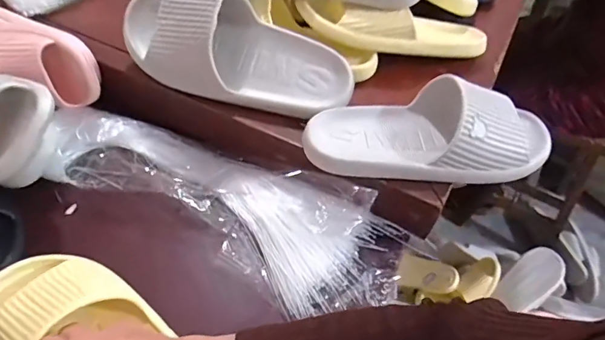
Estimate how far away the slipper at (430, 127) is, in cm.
46.5
